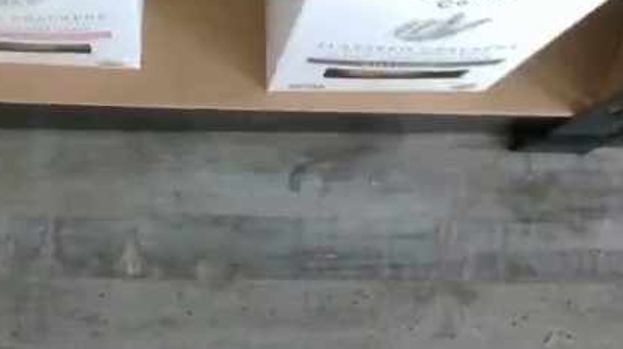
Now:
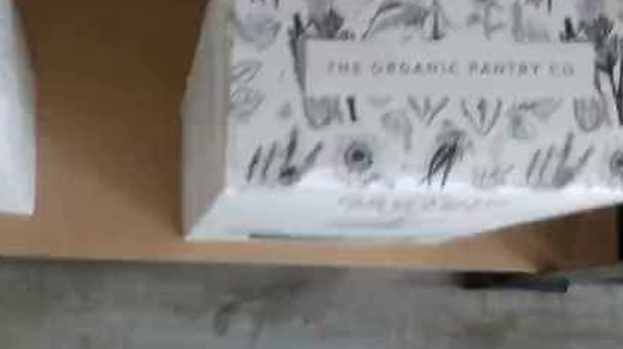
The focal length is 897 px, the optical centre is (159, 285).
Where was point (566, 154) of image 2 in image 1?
out of view
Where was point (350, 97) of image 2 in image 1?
out of view
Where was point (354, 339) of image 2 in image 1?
[412, 194]
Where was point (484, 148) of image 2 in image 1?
out of view
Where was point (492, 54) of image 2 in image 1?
out of view
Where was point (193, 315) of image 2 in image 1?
[271, 173]
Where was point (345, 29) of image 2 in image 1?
out of view
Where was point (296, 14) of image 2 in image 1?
out of view
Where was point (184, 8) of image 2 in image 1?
out of view
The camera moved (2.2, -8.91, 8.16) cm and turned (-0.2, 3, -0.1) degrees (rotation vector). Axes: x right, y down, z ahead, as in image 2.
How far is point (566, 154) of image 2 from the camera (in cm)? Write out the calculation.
Match in image 1: out of view, so can't triangulate
Depth by eye ≈ 24.4 cm
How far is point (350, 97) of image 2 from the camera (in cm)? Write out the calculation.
Match in image 1: out of view, so can't triangulate
Depth by eye ≈ 24.0 cm
